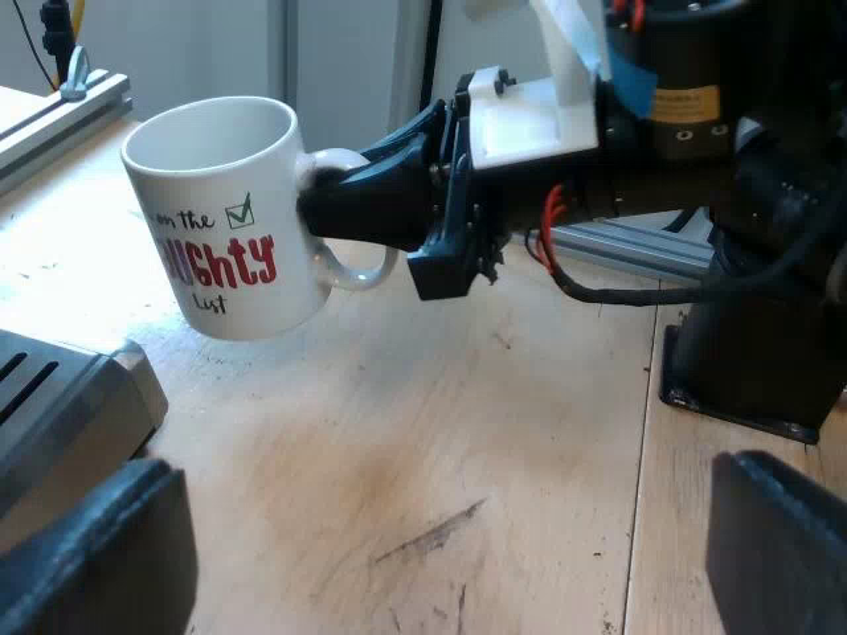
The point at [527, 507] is 0 cm above the work surface.
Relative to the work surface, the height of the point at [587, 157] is 18 cm.
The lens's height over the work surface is 31 cm.
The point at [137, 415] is 3 cm above the work surface.
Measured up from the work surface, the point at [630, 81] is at 21 cm.
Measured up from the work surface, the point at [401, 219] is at 13 cm.
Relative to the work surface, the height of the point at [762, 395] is 2 cm.
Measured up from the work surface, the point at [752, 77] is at 22 cm.
